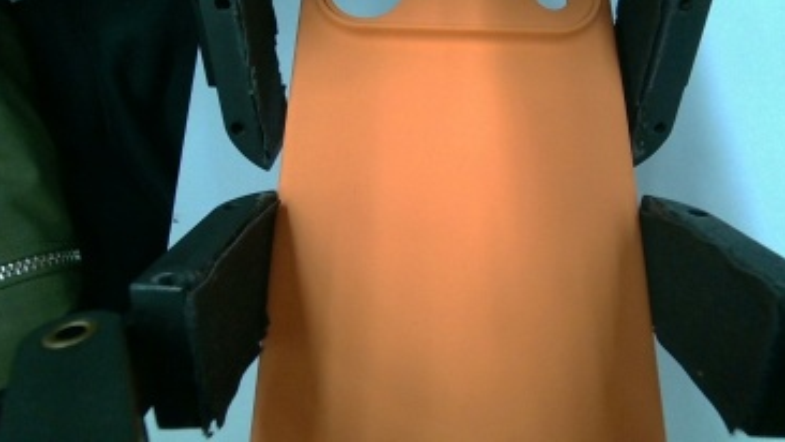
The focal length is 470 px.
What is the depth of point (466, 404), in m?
0.074
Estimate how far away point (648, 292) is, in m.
0.080
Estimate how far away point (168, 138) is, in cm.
24.1
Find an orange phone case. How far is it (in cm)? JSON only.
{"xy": [457, 307], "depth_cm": 7.9}
